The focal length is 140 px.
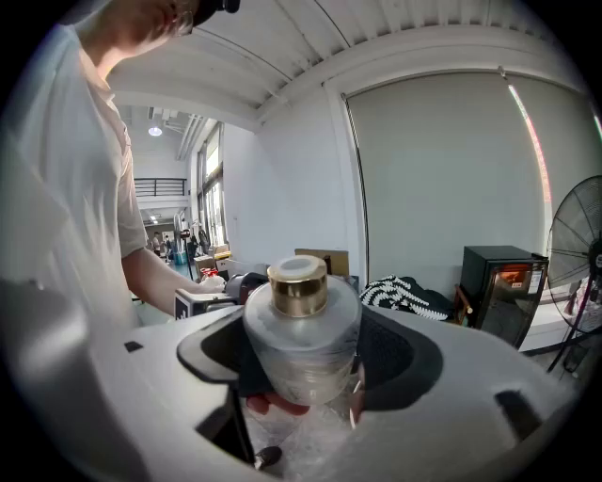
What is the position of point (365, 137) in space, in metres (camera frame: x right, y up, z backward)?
(0.613, 0.978, -1.152)

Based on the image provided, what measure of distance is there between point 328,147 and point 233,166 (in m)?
1.914

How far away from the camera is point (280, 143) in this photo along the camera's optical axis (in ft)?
5.089

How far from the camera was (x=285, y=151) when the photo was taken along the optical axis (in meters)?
1.519

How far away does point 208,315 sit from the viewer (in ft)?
0.207

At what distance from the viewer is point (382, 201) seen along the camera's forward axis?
1.170 meters

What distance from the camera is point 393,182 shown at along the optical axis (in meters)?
1.081

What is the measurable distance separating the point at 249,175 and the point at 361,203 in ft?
5.518

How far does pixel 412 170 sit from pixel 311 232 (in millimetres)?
1087

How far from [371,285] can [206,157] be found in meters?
6.200

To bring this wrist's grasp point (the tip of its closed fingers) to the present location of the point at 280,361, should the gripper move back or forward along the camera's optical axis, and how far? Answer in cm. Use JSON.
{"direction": "back", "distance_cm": 4.6}

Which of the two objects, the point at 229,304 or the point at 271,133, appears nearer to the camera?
the point at 229,304

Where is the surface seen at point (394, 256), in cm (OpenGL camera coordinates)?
(84.1, -16.7, -116.3)

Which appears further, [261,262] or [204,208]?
[204,208]

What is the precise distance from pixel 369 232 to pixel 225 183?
9.023 feet

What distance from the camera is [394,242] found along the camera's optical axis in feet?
3.769

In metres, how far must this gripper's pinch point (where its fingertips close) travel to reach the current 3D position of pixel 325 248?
1.266

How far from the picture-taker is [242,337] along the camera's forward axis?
0.228 feet

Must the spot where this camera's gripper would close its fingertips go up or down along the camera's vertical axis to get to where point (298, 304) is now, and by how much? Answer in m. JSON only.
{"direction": "up", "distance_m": 0.022}

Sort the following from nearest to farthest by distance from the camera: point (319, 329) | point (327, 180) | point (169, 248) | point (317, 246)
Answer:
point (319, 329), point (327, 180), point (317, 246), point (169, 248)

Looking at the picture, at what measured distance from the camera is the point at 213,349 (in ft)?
0.162

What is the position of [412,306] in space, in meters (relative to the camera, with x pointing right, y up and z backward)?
(0.599, -0.371, -0.618)

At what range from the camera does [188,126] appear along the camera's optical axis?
11.167ft

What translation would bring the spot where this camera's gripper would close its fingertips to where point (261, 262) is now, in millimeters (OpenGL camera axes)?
(-607, -302, -1943)

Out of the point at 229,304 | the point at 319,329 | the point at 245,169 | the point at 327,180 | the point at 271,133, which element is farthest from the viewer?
the point at 245,169

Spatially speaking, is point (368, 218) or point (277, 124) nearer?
point (368, 218)
